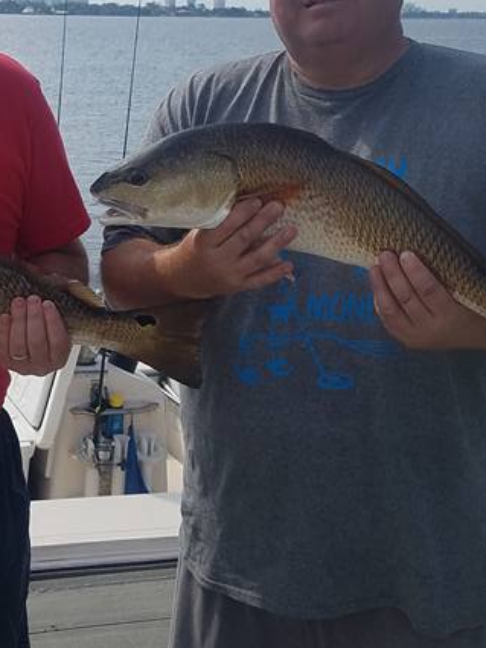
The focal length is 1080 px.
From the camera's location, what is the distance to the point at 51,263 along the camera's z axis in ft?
9.08

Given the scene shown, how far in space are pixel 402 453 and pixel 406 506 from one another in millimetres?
115

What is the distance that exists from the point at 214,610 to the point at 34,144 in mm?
1213

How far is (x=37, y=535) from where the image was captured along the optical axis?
4.91m

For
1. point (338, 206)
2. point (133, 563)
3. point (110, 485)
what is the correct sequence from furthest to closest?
1. point (110, 485)
2. point (133, 563)
3. point (338, 206)

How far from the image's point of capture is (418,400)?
2.46 meters

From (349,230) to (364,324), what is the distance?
0.24 metres

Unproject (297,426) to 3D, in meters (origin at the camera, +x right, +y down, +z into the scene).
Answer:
(0.12, 0.23, 2.51)

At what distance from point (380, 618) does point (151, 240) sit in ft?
3.52

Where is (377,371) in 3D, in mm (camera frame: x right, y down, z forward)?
(294, 102, 2463)

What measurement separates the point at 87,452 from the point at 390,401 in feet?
15.6

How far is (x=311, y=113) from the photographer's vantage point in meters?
2.57

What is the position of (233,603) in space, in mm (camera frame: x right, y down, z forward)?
(-26, 657, 2633)

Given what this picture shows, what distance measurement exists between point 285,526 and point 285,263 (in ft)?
1.97

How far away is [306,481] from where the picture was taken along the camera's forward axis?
251 cm

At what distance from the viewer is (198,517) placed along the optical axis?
8.76 feet

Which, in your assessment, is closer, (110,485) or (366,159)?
(366,159)

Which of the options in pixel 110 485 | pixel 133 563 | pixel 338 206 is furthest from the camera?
pixel 110 485

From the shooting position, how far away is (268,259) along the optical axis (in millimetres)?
2378

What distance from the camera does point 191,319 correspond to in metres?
2.55

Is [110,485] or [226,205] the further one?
[110,485]

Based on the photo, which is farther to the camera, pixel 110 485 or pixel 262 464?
pixel 110 485

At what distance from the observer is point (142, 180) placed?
2562 millimetres
